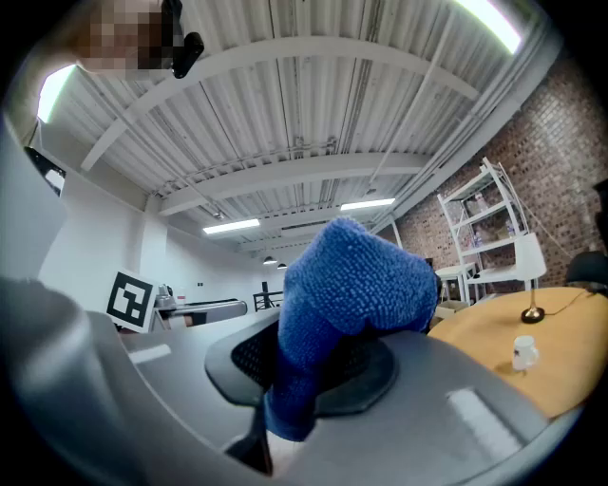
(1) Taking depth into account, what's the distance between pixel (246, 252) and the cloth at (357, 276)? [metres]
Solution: 4.96 metres
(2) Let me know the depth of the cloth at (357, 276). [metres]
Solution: 0.06 metres
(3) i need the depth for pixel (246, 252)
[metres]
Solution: 4.58 metres
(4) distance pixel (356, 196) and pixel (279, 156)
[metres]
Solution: 2.15 metres
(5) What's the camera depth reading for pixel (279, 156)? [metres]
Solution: 1.88 metres
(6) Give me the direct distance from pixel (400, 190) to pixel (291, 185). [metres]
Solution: 2.67 metres
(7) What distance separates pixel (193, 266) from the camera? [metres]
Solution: 2.71 metres
